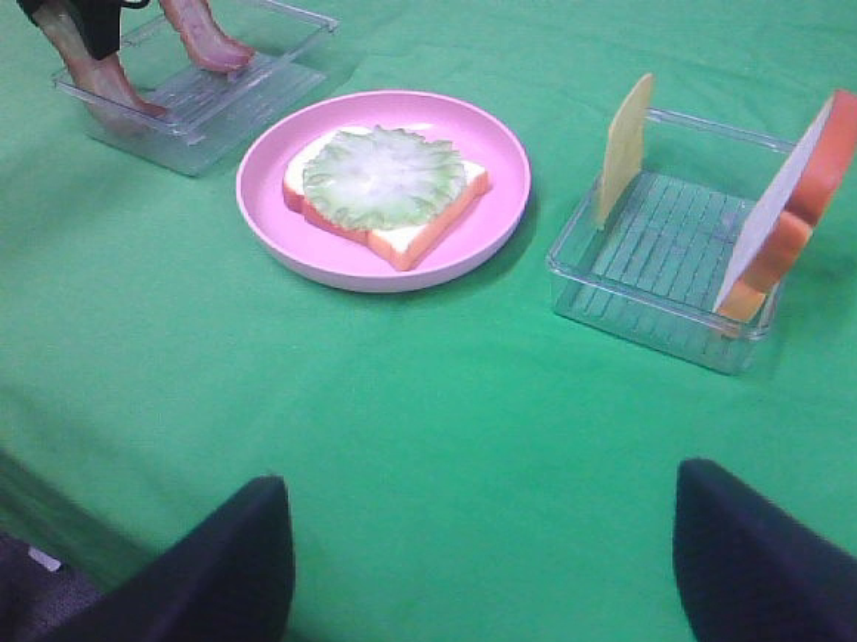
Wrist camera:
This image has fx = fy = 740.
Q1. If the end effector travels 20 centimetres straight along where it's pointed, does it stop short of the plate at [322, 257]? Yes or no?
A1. yes

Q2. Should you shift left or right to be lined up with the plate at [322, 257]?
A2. left

